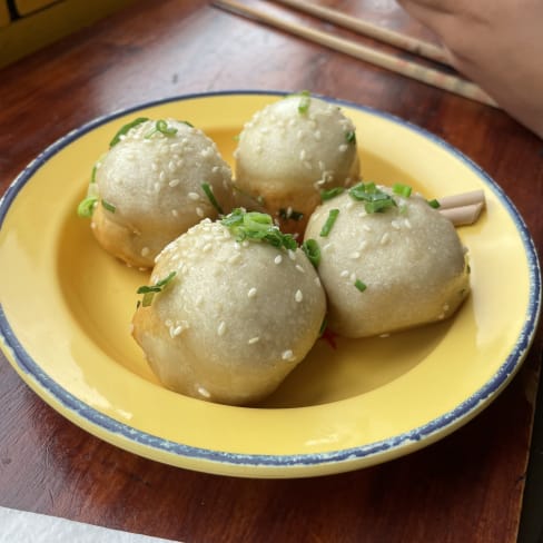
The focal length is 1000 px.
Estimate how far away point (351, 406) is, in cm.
30.2
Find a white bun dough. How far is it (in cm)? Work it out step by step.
Pixel: (228, 315)
Opposite edges: (144, 351), (317, 279)
Apparent span = sqrt((317 - 144)^2 + (351 - 279)^2) = 187 px
Actual span ≈ 5.8 cm
Depth = focal length * actual span / apparent span = 1000 * 5.8 / 187 = 31.0 cm
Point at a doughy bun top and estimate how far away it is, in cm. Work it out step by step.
Pixel: (160, 184)
Opposite edges: (99, 238), (210, 139)
Apparent span = sqrt((210 - 99)^2 + (238 - 139)^2) = 149 px
Actual span ≈ 5.2 cm
Depth = focal length * actual span / apparent span = 1000 * 5.2 / 149 = 34.9 cm
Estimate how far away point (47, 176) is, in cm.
37.3
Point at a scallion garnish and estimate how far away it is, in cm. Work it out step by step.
Pixel: (257, 228)
Opposite edges: (225, 217), (296, 244)
Apparent span = sqrt((296 - 225)^2 + (244 - 217)^2) = 76 px
Actual span ≈ 2.4 cm
Depth = focal length * actual span / apparent span = 1000 * 2.4 / 76 = 31.6 cm
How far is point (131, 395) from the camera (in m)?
0.30
